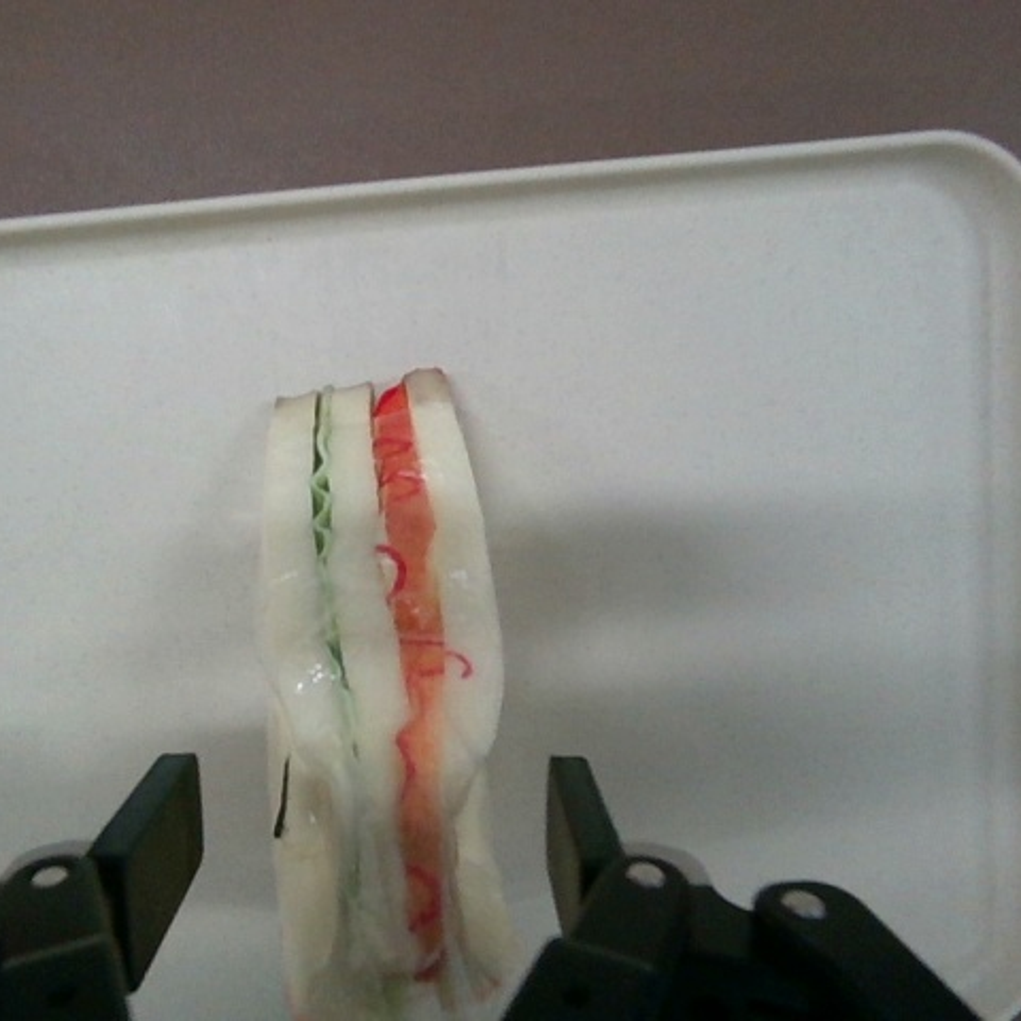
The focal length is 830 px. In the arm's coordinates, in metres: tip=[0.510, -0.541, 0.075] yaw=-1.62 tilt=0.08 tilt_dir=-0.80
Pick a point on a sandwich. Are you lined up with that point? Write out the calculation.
Sandwich: at (381, 703)
Spot straight below the gripper: (378, 785)
Error right in the image ≈ 0.001 m
Error up in the image ≈ 0.017 m
Image right, in the arm's axes = (cos(yaw), sin(yaw)) = (cos(-1.62), sin(-1.62)) = (-0.049, -0.999)
Image up, in the arm's axes = (-sin(yaw), cos(yaw)) = (0.999, -0.049)
Move = error right × image right + error up × image up = 0.001 × (-0.049, -0.999) + 0.017 × (0.999, -0.049) = (0.017, -0.002) m
Goal = tip + move = (0.510, -0.541) + (0.017, -0.002) = (0.527, -0.543) m
Length of the move = √(0.017² + (-0.002)²) = 0.017 m
Lined up (within 0.02 m)? 0.017 < 0.02, so yes
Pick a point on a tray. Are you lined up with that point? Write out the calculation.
Tray: at (775, 426)
Spot straight below the gripper: (378, 785)
Error right in the image ≈ 0.112 m
Error up in the image ≈ 0.070 m
Image right, in the arm's axes = (cos(yaw), sin(yaw)) = (cos(-1.62), sin(-1.62)) = (-0.049, -0.999)
Image up, in the arm's axes = (-sin(yaw), cos(yaw)) = (0.999, -0.049)
Move = error right × image right + error up × image up = 0.112 × (-0.049, -0.999) + 0.070 × (0.999, -0.049) = (0.064, -0.115) m
Goal = tip + move = (0.510, -0.541) + (0.064, -0.115) = (0.574, -0.656) m
Length of the move = √(0.064² + (-0.115)²) = 0.132 m
Lined up (within 0.02 m)? 0.132 ≥ 0.02, so no
